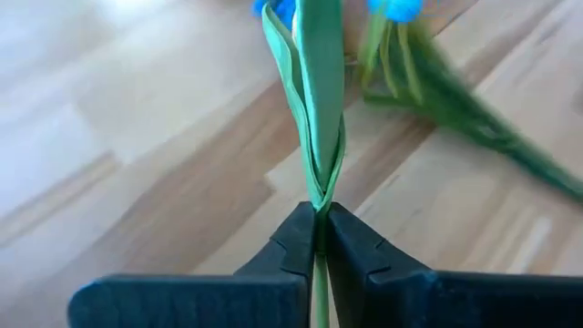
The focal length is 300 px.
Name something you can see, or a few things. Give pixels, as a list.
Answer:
- thin green flower stem (321, 118)

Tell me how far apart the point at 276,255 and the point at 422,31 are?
18.4cm

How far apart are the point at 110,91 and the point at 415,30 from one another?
0.177 m

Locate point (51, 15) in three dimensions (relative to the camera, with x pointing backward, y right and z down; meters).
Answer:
(-0.151, -0.125, -0.078)

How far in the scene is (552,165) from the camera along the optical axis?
7.41 inches

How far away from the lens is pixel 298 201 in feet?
0.488

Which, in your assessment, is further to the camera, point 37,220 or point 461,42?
point 461,42

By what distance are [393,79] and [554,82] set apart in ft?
0.466

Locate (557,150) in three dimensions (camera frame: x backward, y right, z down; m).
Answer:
(-0.195, 0.177, -0.011)

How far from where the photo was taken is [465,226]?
16.4cm

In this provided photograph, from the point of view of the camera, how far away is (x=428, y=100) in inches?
6.84

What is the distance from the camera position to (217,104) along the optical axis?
155 millimetres

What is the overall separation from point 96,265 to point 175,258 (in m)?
0.032

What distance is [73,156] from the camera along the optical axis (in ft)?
0.438

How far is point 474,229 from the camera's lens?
164 millimetres

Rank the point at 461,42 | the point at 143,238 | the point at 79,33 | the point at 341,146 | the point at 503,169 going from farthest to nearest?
the point at 461,42, the point at 503,169, the point at 79,33, the point at 143,238, the point at 341,146

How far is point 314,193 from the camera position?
10.0 cm

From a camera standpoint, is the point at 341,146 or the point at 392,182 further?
the point at 392,182
